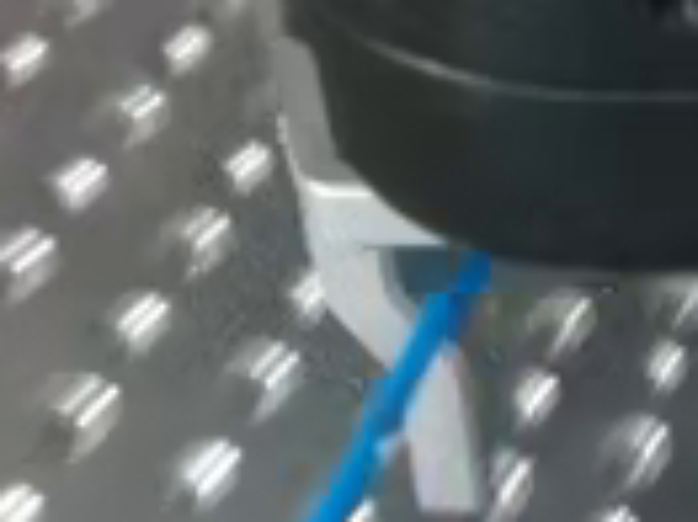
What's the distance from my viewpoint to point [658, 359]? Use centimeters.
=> 19.9
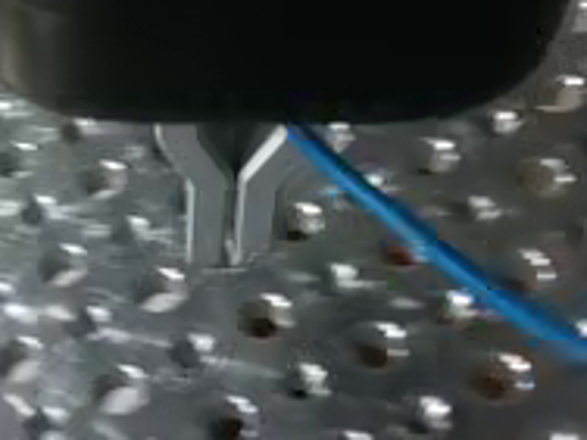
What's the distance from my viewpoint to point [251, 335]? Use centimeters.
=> 16.9
